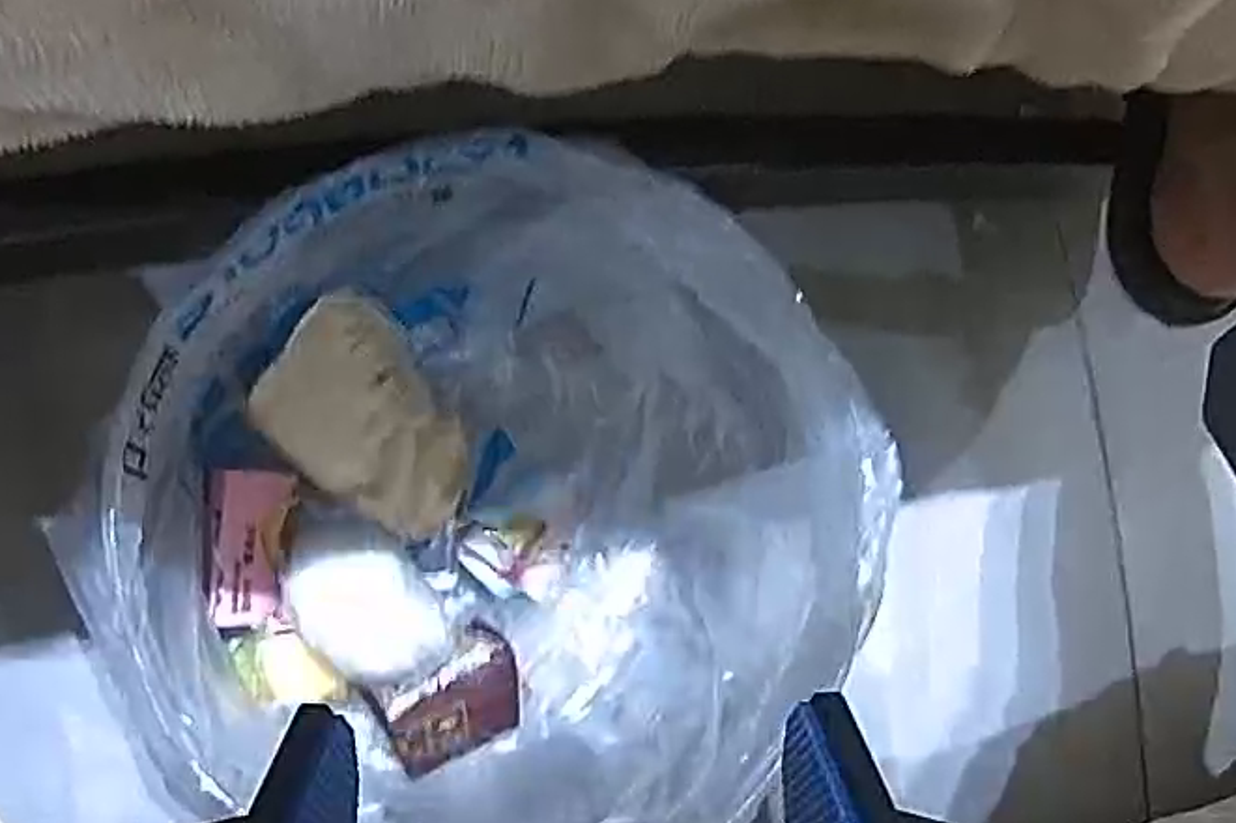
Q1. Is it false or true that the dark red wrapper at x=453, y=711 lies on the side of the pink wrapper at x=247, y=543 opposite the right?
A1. false

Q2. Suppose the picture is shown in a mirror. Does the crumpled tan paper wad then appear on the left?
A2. no

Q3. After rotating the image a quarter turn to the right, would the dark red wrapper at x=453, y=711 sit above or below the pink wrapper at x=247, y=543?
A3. below

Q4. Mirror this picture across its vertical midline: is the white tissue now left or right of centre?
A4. right

